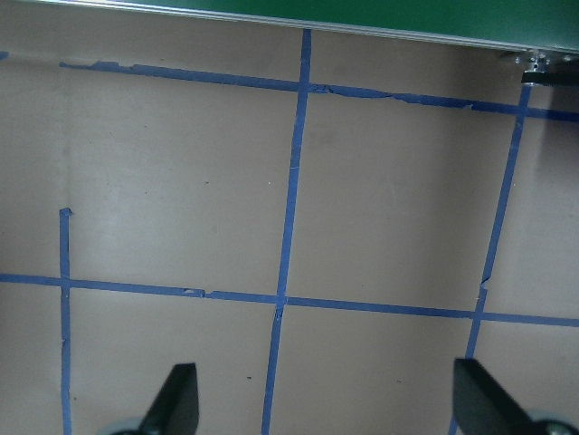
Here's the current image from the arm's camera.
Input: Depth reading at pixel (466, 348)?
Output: 20.3 in.
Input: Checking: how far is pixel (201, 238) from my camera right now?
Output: 18.6 in.
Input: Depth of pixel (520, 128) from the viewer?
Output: 18.0 in.
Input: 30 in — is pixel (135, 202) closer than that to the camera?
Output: Yes.
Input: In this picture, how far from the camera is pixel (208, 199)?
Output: 18.2 in.
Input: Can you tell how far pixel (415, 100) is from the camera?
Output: 17.6 in.
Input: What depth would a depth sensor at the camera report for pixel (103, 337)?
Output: 19.5 in.
